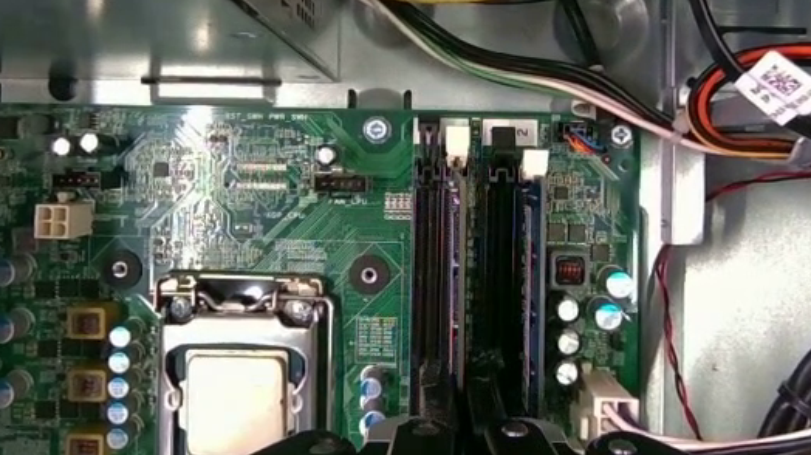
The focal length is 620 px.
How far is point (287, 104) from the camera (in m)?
0.189
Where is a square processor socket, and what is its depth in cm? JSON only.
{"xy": [242, 378], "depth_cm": 17.7}
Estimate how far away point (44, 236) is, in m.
0.173
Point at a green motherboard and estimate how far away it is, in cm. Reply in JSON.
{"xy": [70, 212], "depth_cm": 17.4}
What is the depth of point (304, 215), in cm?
18.4
